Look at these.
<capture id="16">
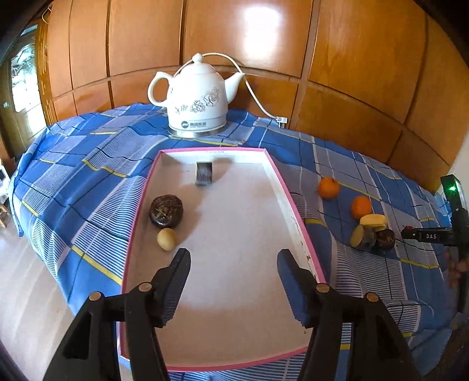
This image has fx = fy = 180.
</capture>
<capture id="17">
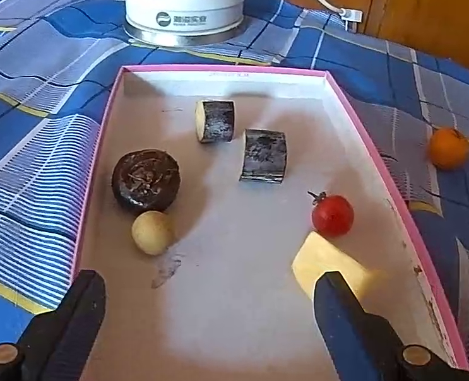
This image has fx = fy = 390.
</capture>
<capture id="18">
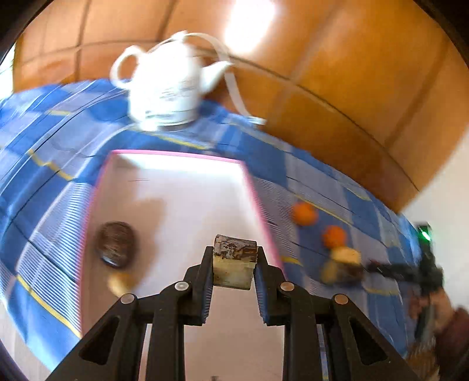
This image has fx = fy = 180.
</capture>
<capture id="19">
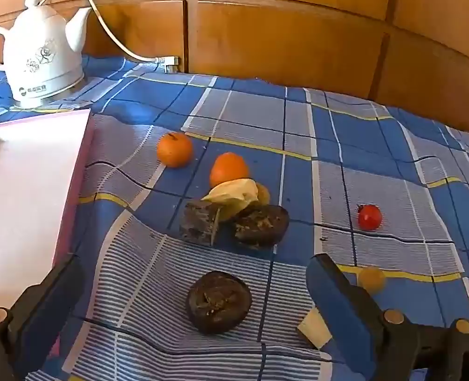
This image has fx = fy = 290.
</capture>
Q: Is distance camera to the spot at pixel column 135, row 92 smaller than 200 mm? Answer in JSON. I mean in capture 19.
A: {"value": false}
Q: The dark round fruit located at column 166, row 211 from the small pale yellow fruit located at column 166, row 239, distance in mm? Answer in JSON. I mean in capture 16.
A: {"value_mm": 36}
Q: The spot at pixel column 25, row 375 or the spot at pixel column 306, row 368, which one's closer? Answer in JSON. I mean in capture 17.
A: {"value": "spot at pixel column 25, row 375"}
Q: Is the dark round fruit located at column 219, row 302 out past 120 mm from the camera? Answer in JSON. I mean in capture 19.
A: {"value": true}
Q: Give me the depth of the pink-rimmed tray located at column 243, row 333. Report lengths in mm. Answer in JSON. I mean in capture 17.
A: {"value_mm": 190}
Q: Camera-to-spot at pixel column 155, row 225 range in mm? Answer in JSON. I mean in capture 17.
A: {"value_mm": 208}
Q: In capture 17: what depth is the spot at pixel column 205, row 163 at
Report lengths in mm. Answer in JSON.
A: {"value_mm": 279}
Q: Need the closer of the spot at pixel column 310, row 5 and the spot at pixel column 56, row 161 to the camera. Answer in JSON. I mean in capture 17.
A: {"value": "spot at pixel column 56, row 161"}
